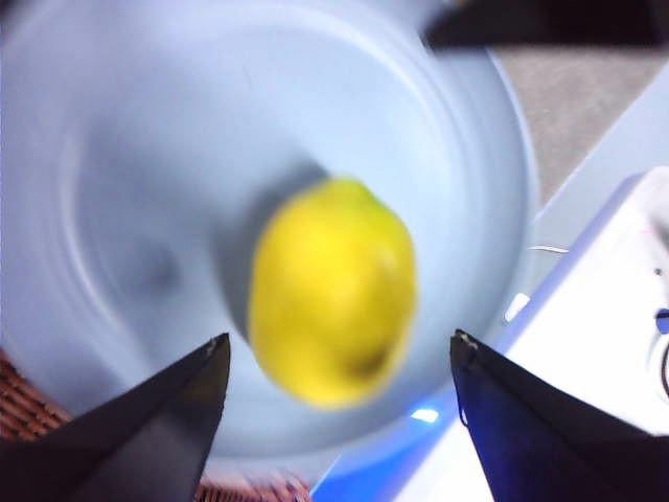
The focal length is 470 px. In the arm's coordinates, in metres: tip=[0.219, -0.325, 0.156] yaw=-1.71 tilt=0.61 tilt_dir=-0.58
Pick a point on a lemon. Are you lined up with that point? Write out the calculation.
Lemon: at (324, 334)
Spot straight below the gripper: (300, 345)
Offset right in the image ≈ 0.009 m
Offset up in the image ≈ 0.004 m
Image right, in the arm's axes = (cos(yaw), sin(yaw)) = (cos(-1.71), sin(-1.71)) = (-0.139, -0.990)
Image up, in the arm's axes = (-sin(yaw), cos(yaw)) = (0.990, -0.139)
Move = offset right · image right + offset up · image up = 0.009 · (-0.139, -0.990) + 0.004 · (0.990, -0.139) = (0.003, -0.009) m
New position = tip + move = (0.219, -0.325) + (0.003, -0.009) = (0.222, -0.334) m
Distance to move = √(0.003² + (-0.009)²) = 0.009 m
Lined up (within 0.02 m)? 0.009 < 0.02, so yes
